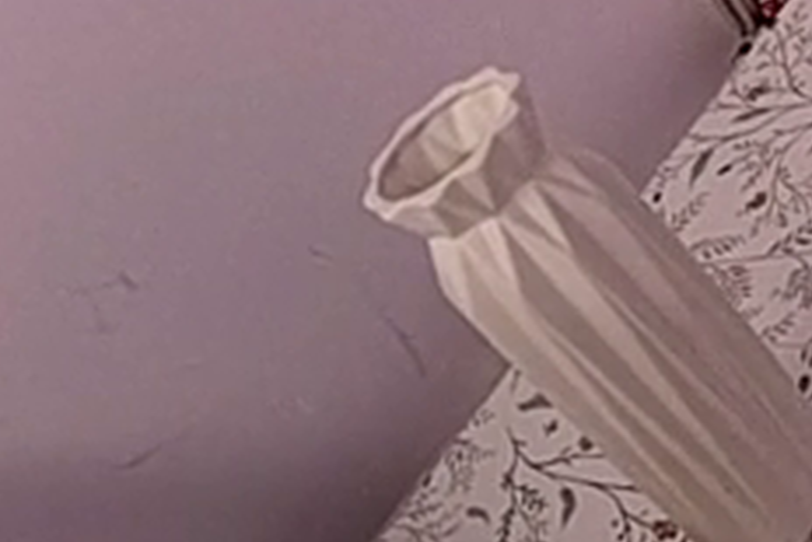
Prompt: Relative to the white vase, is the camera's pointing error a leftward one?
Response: yes

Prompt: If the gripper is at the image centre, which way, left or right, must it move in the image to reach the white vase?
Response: right

